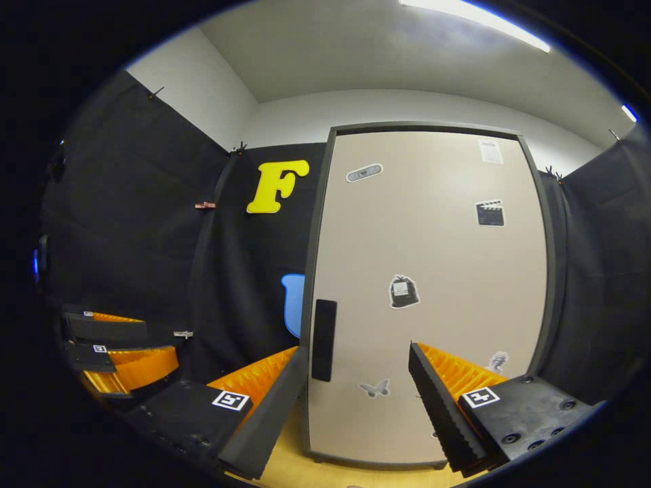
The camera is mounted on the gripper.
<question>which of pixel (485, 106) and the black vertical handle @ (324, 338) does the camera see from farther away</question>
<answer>Pixel (485, 106)</answer>
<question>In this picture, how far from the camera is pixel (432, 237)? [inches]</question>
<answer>9.9 inches</answer>
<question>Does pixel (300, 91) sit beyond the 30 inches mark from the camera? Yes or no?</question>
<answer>Yes</answer>
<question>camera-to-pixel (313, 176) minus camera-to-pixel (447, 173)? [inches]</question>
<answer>24.3 inches</answer>
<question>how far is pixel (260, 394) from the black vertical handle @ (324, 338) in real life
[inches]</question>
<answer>8.2 inches</answer>
